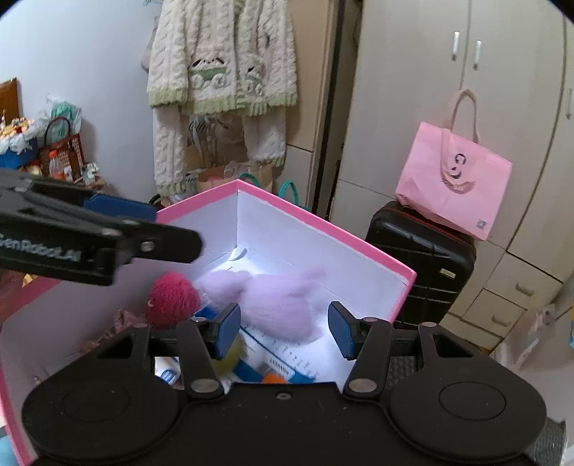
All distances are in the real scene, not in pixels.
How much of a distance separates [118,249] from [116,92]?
4.549 ft

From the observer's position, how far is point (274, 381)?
0.601 ft

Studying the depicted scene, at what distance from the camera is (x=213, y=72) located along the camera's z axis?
693 millimetres

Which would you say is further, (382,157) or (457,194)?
(382,157)

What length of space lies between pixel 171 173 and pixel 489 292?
4.234 feet

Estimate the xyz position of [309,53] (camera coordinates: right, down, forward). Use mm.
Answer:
(105, -782, 857)

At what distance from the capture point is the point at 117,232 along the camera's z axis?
0.278 ft

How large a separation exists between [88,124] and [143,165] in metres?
0.423

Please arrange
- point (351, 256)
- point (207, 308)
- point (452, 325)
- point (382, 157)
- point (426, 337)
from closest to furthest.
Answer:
point (426, 337) < point (351, 256) < point (207, 308) < point (382, 157) < point (452, 325)

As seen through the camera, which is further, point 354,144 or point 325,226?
point 354,144

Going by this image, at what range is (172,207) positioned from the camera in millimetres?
233

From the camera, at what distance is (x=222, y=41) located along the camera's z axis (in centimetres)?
64.5

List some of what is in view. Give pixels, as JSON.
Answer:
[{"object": "plush", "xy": [276, 305]}]

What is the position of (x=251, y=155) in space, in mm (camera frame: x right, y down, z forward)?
(-140, -413, 1131)

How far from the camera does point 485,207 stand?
1.946ft

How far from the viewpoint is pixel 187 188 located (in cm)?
104.4

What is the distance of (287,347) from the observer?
0.237 metres

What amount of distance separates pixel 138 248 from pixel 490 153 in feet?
2.794
